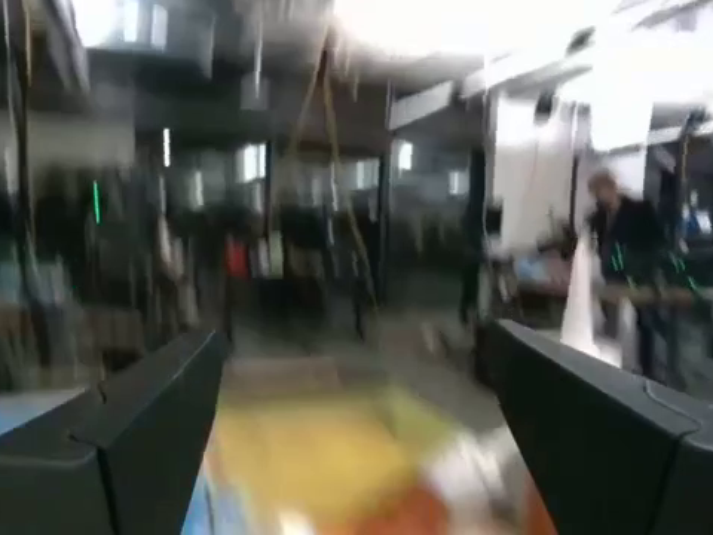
Query: Let me know the depth of pixel column 620, row 275. Roughly is fine.
Result: 11 ft
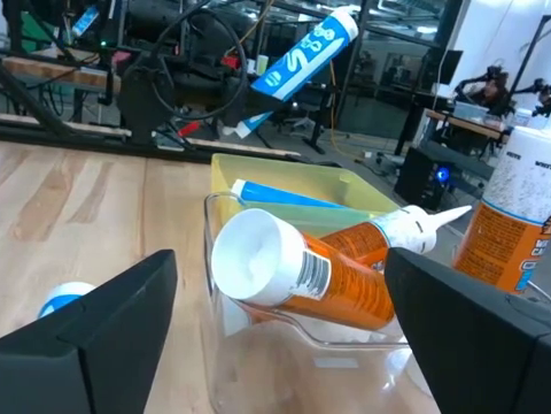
Query: Let me know the depth of pixel column 227, row 316. Roughly is fine.
Result: 1 ft
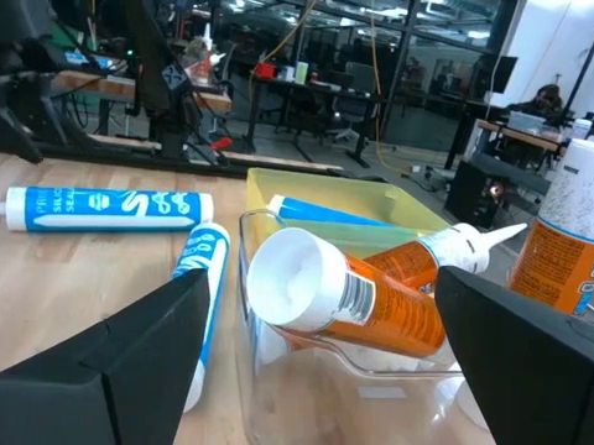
Query: Let me know the depth of pixel column 238, row 35. Roughly is fine.
Result: 14 ft
